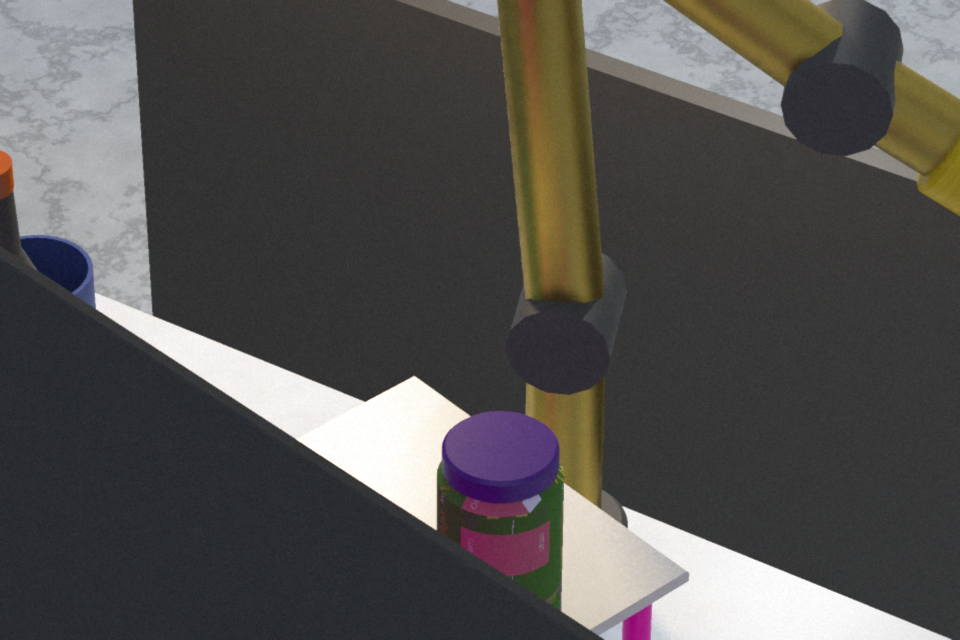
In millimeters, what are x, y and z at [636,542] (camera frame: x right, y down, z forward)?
(87, 123, 2044)

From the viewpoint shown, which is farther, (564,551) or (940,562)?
(940,562)

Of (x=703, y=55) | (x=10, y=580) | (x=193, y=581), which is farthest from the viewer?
(x=703, y=55)

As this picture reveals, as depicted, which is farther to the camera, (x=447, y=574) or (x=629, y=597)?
(x=629, y=597)

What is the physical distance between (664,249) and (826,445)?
0.602 ft

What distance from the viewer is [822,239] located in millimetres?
2556

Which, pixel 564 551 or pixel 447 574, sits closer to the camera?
pixel 447 574

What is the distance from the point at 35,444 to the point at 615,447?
92.7 cm

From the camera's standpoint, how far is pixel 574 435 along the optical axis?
2.240 metres

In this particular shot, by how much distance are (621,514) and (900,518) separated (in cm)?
40.3

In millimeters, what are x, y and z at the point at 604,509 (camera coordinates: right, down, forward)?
(78, 119, 2316)

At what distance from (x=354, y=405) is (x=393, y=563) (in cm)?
74.3

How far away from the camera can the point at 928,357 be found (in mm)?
2559

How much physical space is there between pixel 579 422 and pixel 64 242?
1.308ft

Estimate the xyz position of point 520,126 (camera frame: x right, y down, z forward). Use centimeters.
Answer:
(2.3, -11.1, 211.2)

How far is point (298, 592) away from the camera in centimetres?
178.8

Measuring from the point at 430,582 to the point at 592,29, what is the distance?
262.7 cm

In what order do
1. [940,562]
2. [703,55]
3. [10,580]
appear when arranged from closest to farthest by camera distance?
[10,580], [940,562], [703,55]

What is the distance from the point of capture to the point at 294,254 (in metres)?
2.863

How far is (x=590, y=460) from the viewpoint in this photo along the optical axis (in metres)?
2.259

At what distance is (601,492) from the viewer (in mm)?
2291

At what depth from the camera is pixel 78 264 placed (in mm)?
2425

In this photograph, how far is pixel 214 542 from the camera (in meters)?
1.825
